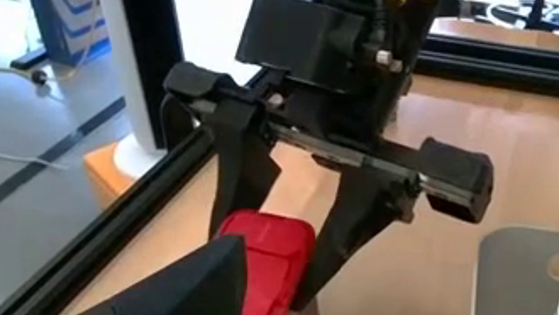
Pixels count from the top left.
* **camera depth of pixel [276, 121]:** 29.1 cm
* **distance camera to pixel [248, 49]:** 24.0 cm
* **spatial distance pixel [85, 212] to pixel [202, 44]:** 106.1 cm
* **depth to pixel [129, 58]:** 133.5 cm
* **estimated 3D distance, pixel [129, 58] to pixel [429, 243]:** 109.8 cm
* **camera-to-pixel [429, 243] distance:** 37.7 cm
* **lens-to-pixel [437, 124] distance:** 50.3 cm
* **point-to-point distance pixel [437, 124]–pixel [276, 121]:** 26.0 cm
